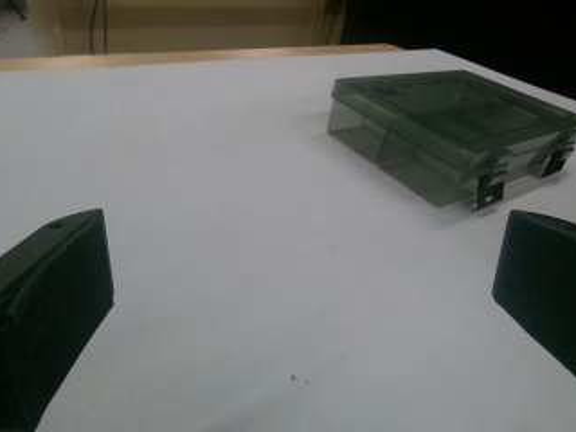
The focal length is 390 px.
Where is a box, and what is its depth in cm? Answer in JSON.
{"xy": [456, 126], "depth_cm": 29.4}
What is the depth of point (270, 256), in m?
0.212
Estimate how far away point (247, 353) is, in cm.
16.3
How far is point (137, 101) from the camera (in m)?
0.343
